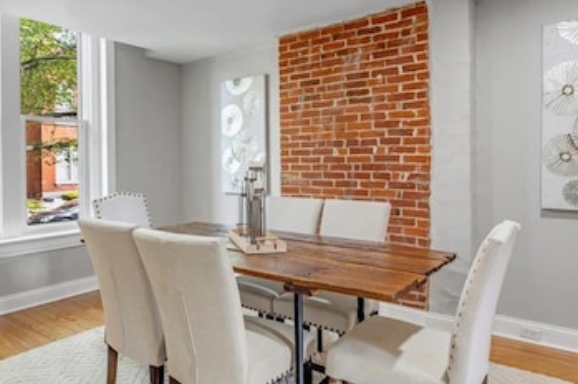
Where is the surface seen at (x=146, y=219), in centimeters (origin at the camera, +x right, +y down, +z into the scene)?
(-103, 19, 317)

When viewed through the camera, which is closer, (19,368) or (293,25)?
(19,368)

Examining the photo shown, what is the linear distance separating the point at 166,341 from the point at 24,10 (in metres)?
2.72

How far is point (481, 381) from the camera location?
5.71ft

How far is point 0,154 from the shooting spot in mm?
3477

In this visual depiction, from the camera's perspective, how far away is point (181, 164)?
4982 millimetres

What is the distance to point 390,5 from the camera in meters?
3.18

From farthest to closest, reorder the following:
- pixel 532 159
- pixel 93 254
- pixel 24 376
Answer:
pixel 532 159, pixel 24 376, pixel 93 254

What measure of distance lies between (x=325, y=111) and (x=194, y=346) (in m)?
2.43

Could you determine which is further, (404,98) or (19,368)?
(404,98)

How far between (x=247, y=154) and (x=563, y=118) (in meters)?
2.61

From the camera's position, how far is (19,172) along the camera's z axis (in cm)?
363

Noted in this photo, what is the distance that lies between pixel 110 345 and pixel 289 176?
2.18 metres

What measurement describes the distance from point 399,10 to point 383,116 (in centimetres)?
77

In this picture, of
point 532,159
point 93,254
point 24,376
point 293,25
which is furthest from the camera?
point 293,25

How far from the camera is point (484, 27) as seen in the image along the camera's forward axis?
3061 mm

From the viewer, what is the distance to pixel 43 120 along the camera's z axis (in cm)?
380

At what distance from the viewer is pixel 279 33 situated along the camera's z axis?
12.5ft

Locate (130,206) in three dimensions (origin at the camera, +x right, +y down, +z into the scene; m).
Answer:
(-1.12, 0.09, 3.09)

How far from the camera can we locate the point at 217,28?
3.64 m

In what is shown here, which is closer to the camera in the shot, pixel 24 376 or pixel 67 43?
pixel 24 376

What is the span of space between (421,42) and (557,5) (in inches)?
32.2

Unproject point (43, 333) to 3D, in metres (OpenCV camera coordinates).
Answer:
(-1.72, 0.98, 3.11)
